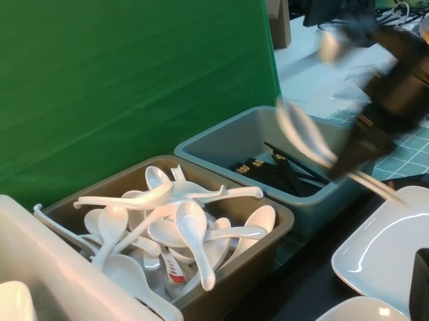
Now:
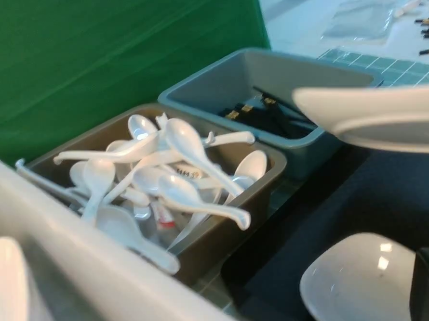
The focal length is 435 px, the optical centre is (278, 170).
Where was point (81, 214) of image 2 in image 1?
[91, 261]
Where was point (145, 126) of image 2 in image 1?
[160, 176]
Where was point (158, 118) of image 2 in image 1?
[173, 170]
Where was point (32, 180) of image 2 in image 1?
[47, 225]
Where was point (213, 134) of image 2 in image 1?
[225, 188]
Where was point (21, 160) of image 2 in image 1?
[39, 205]
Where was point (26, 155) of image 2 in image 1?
[43, 201]
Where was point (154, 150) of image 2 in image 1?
[168, 201]
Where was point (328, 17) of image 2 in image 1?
[340, 79]
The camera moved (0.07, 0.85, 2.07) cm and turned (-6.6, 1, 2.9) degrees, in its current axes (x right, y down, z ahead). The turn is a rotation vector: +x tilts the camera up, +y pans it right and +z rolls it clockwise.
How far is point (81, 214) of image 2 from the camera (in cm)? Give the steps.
In image 1: (91, 261)
Lens distortion: small
Without the rotation = (91, 261) rotated by (6.6, -1, -2.9) degrees = (89, 220)
Disparity in x = 89 - 81 = 8 px, too small to triangulate
Estimated depth ≈ 52.8 cm
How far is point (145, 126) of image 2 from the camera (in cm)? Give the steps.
In image 1: (160, 176)
Lens distortion: small
Without the rotation = (160, 176) rotated by (6.6, -1, -2.9) degrees = (150, 132)
Disparity in y = 132 - 126 = 6 px, too small to triangulate
Estimated depth ≈ 65.0 cm
